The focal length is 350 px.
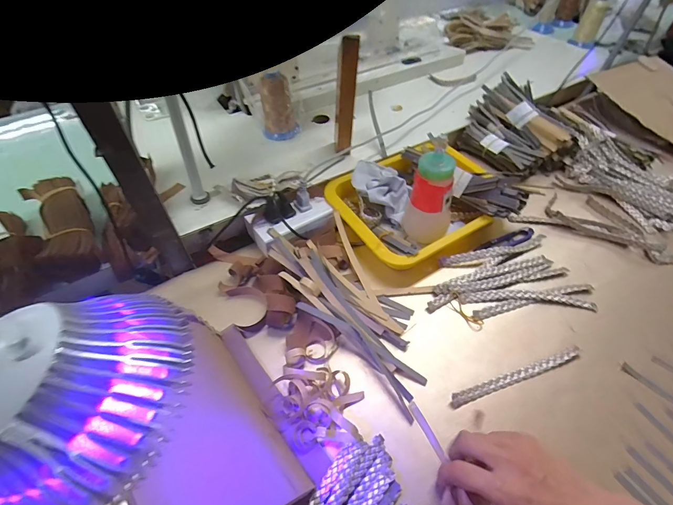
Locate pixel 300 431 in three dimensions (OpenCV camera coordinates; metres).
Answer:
(-0.036, 0.178, 0.347)

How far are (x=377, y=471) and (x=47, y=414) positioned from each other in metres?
0.297

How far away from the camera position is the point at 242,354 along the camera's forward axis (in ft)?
1.292

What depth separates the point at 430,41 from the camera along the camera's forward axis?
86.7 cm

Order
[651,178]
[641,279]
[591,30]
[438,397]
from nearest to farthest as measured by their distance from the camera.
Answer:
[438,397]
[641,279]
[651,178]
[591,30]

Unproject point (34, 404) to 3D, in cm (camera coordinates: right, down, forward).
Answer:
(-9.1, 4.6, 10.5)

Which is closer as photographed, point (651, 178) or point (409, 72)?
point (651, 178)

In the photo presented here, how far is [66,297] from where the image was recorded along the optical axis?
1.389 ft

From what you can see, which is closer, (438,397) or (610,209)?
(438,397)

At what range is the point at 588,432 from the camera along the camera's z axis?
1.150 ft

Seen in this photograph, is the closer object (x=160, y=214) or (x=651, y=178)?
(x=160, y=214)

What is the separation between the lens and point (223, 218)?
50.6 cm

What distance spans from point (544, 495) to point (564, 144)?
556 millimetres

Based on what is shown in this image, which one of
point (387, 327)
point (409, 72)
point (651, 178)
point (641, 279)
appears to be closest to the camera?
point (387, 327)

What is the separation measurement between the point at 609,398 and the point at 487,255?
0.207 meters

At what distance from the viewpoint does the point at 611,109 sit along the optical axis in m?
0.727

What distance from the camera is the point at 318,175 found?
57.2 cm

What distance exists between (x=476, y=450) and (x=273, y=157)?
0.524m

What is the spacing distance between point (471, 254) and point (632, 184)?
1.022 ft

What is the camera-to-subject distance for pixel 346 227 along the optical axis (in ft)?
1.661

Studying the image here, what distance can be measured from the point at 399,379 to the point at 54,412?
33.1 centimetres

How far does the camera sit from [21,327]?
0.375 ft

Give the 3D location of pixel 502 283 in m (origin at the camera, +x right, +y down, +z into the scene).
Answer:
(0.221, 0.041, 0.466)
